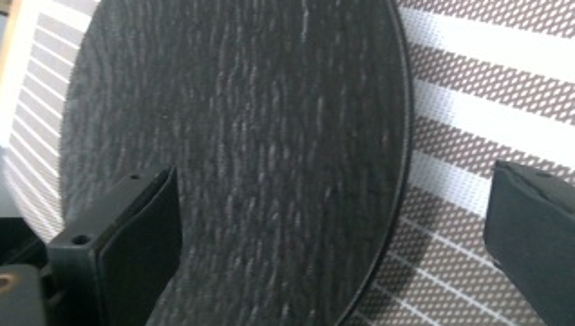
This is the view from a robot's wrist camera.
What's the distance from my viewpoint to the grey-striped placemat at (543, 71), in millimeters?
about 112 millimeters
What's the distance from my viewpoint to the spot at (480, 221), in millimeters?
about 120 millimeters
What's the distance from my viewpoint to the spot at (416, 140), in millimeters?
about 133 millimeters
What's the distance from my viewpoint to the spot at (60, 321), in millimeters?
about 64 millimeters
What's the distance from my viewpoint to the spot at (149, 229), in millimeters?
about 83 millimeters
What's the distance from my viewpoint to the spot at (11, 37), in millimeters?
about 396 millimeters
